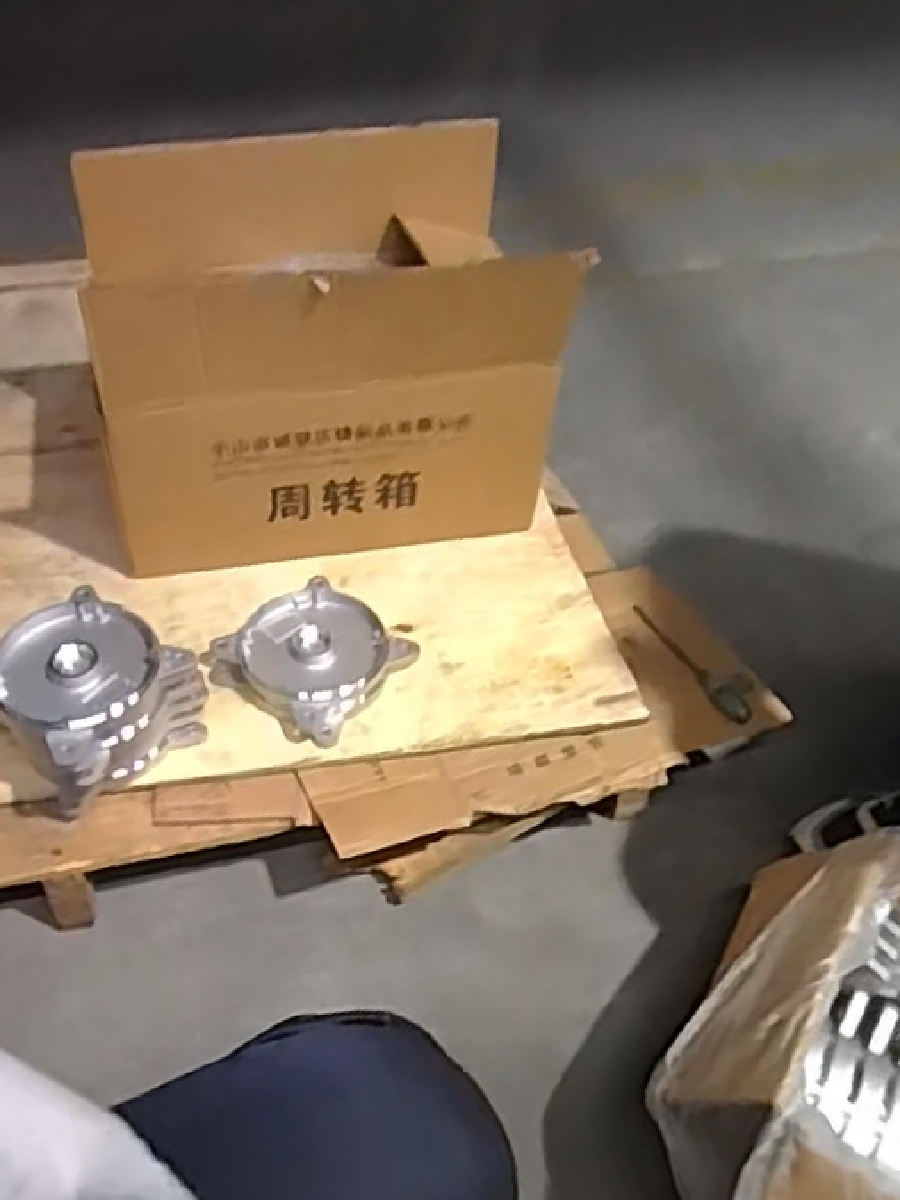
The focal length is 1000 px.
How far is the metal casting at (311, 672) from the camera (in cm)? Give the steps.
Endpoints: (251, 614), (369, 703)
Actual size ≈ 13.6 cm
Size in pixels = √((369 − 251)² + (703 − 614)²) = 148 px
Distance = focal length × actual size / size in pixels = 1000 × 13.6 / 148 = 91.9 cm
